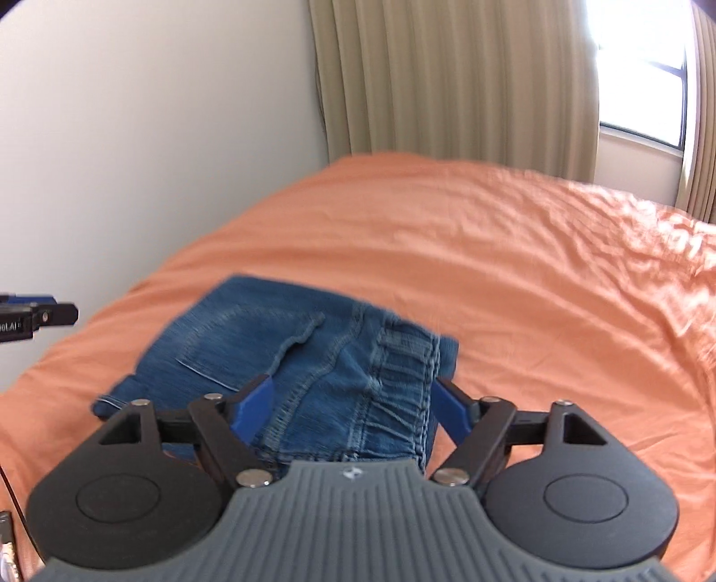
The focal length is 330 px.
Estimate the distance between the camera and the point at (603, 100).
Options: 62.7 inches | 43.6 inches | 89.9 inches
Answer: 43.6 inches
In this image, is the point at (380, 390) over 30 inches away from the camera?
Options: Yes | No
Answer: No
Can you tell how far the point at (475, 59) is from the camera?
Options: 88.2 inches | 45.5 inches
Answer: 45.5 inches
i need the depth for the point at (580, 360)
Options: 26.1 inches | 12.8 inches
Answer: 12.8 inches
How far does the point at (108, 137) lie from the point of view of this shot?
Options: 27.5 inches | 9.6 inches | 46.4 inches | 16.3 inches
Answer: 27.5 inches
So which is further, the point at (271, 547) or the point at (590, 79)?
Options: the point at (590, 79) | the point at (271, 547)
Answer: the point at (590, 79)
